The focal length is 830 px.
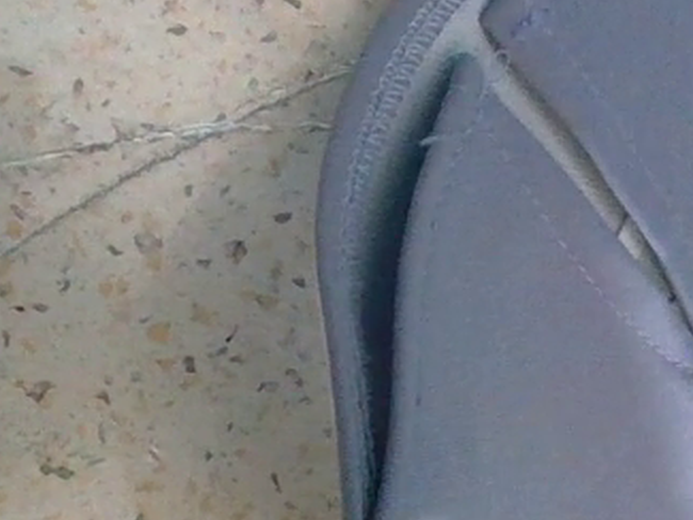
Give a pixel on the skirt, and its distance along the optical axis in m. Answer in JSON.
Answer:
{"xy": [685, 256], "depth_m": 0.169}

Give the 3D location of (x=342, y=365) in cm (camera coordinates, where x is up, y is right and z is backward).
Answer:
(-1.8, -0.1, -13.9)

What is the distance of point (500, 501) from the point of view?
0.521ft

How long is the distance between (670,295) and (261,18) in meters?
0.100

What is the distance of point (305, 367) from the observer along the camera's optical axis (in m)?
0.140

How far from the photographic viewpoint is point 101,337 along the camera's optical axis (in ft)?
0.407

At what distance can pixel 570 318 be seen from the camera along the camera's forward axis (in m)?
0.160

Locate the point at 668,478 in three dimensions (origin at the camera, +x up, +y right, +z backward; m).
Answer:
(-0.047, 0.070, -0.176)

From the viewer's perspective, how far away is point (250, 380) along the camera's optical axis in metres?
0.136

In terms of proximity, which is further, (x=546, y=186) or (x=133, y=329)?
(x=546, y=186)

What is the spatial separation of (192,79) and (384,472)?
0.241 feet

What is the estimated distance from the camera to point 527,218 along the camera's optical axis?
15.4 cm

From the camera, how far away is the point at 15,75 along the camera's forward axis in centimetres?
11.5

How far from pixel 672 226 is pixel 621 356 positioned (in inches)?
1.09

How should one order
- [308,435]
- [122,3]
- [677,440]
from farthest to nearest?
[677,440] → [308,435] → [122,3]

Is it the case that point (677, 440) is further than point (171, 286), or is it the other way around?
point (677, 440)

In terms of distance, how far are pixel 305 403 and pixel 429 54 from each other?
0.062m

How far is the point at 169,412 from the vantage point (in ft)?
0.428
